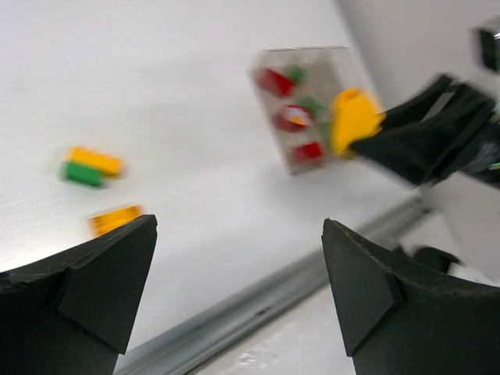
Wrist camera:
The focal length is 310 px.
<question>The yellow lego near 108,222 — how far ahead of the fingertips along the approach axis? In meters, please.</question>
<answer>It's 0.141 m.</answer>
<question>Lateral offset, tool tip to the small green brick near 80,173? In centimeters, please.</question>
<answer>21.0 cm left, roughly.</answer>
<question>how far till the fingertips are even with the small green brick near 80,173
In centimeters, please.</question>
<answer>I'd say 17.8 cm.</answer>
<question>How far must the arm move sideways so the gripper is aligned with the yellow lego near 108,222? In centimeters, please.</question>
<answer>Best guess: 18.3 cm left.</answer>
